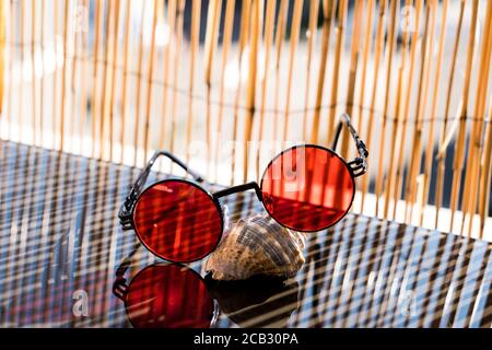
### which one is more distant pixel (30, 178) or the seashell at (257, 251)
pixel (30, 178)

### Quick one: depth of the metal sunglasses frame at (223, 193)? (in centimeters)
64.5 cm

